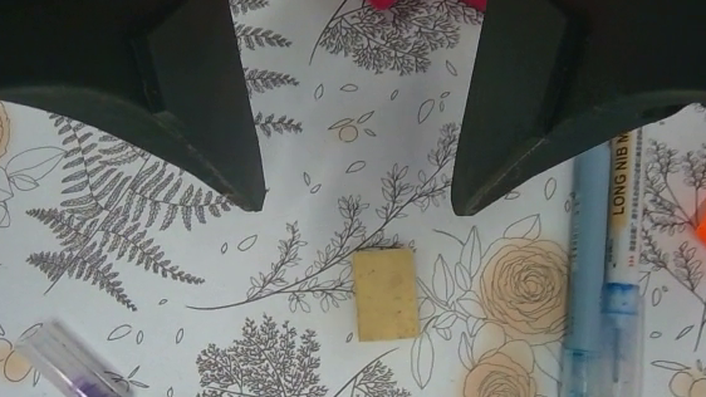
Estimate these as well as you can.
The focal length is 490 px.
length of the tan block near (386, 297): 1.3 inches
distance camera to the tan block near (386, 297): 6.9 inches
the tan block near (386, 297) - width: 0.9 inches
